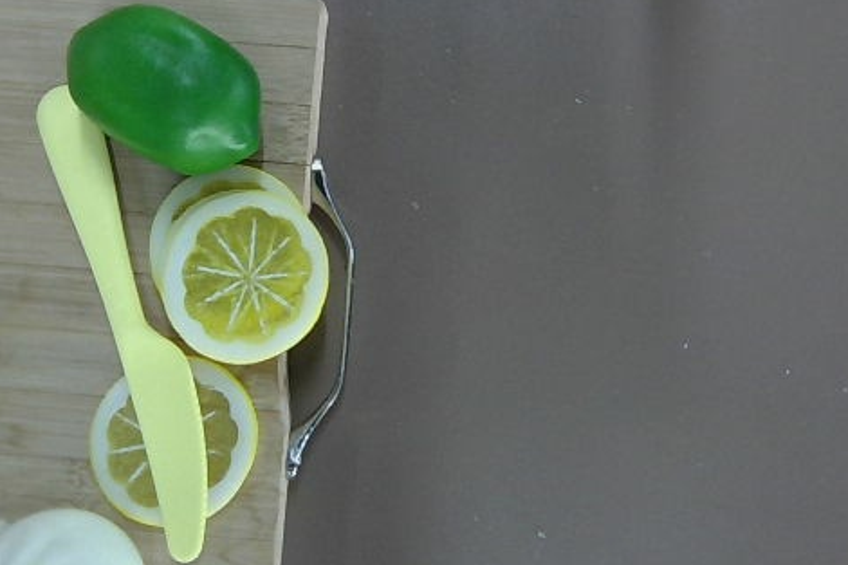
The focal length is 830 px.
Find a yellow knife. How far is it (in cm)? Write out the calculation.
Position in the image: (159, 379)
Opposite edges: (64, 87), (203, 537)
Apparent span = √((203 − 64)² + (537 − 87)²) = 471 px
Actual span ≈ 16.9 cm
Distance from the camera = focal length × actual span ÷ apparent span = 830 × 16.9 ÷ 471 = 29.8 cm
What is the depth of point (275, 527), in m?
0.295
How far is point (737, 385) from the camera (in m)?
0.315
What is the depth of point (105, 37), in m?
0.275
